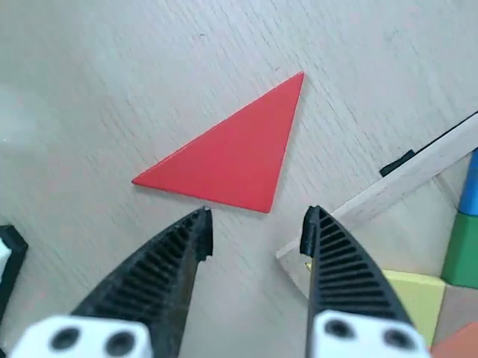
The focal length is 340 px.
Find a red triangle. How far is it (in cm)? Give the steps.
Location: (228, 153)
Opposite edges: (216, 125), (270, 209)
Size in the image = sqrt((270 - 216)^2 + (209 - 125)^2) = 100 px
Actual size ≈ 4.9 cm
Distance from the camera = focal length * actual size / size in the image = 340 * 4.9 / 100 = 16.7 cm
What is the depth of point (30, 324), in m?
0.179
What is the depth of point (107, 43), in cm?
15.9
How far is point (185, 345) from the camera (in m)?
0.180
